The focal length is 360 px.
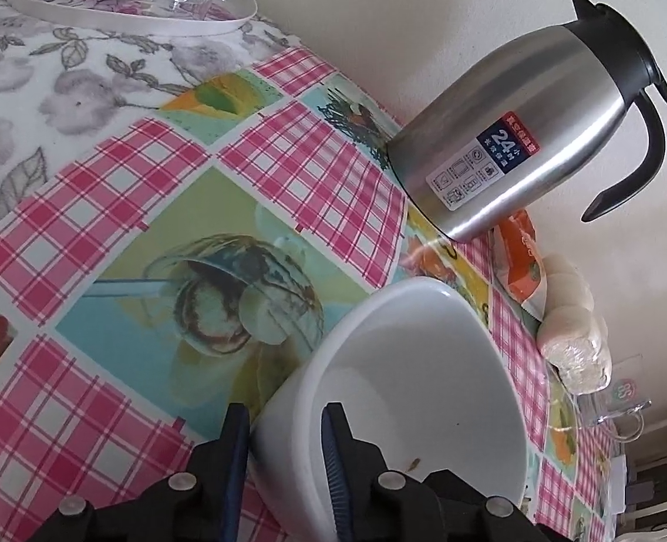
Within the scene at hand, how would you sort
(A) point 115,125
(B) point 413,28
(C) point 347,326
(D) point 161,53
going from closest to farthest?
1. (C) point 347,326
2. (A) point 115,125
3. (D) point 161,53
4. (B) point 413,28

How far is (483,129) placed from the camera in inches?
9.69

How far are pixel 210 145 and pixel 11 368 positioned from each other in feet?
0.495

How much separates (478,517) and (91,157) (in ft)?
0.648

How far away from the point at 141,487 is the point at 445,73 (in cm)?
45.1

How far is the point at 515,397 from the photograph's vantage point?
0.140m

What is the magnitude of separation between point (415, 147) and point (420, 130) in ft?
0.056

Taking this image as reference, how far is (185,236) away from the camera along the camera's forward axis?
0.489 feet

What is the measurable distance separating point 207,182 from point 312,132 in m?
0.113

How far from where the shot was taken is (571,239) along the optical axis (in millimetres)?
435

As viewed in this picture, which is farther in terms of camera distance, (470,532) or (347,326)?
(347,326)

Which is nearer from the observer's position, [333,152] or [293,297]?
[293,297]

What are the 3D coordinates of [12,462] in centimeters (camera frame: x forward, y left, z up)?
(6.6, 9.9, -5.7)

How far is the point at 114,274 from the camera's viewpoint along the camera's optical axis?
0.396 feet

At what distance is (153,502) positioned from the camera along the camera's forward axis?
0.187 ft

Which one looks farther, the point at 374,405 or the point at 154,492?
the point at 374,405

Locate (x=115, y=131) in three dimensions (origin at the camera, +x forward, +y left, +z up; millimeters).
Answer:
(152, 108, 77)

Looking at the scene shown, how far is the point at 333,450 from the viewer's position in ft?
0.288

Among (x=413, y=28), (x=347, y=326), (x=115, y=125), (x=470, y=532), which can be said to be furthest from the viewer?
(x=413, y=28)

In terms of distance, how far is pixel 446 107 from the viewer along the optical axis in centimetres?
26.9

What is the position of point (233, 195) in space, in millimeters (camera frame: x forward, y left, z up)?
(178, 50, 40)

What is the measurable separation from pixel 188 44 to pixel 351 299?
0.233 metres

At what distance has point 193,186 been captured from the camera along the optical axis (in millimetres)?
165
